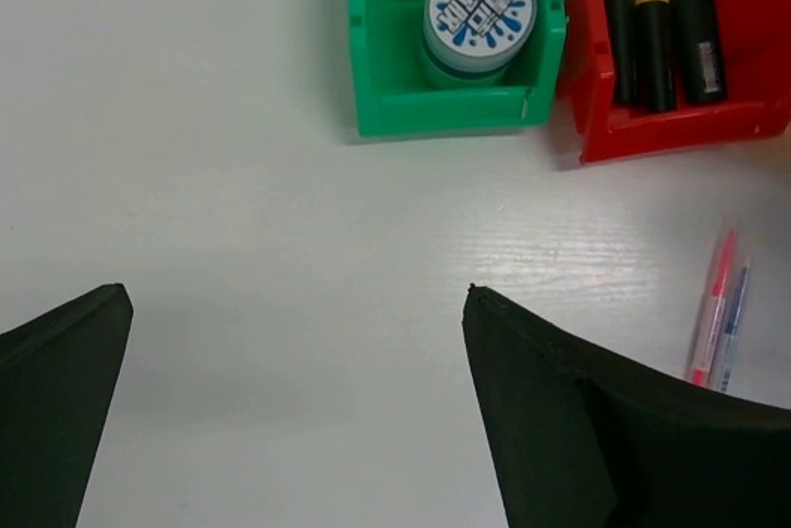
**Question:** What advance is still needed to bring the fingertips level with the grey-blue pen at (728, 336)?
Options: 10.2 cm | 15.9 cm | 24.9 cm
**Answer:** 10.2 cm

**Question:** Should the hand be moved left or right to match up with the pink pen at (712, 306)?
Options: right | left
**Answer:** right

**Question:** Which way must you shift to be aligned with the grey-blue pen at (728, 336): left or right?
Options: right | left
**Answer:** right

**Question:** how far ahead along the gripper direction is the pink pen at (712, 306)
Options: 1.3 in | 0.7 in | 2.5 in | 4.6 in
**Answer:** 4.6 in

